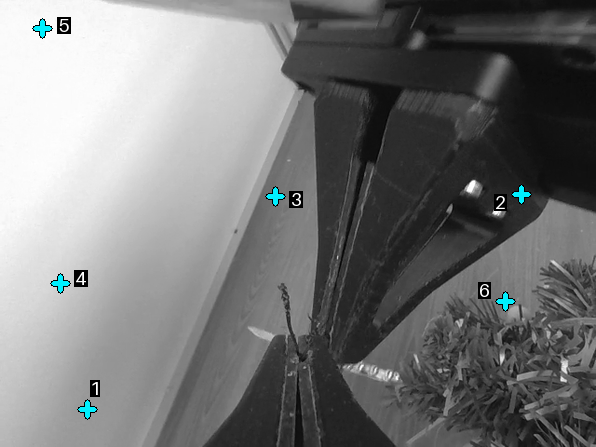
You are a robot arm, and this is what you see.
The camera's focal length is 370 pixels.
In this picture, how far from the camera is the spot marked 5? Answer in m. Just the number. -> 0.369
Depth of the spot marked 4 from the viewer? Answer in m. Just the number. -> 0.402
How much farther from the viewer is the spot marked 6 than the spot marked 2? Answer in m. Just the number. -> 0.297
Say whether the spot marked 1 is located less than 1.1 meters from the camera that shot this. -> Yes.
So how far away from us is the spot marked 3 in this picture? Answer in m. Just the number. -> 0.628
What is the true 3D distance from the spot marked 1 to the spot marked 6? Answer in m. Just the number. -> 0.505
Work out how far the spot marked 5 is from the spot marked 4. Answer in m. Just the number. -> 0.268
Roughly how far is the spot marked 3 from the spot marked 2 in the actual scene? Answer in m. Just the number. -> 0.541
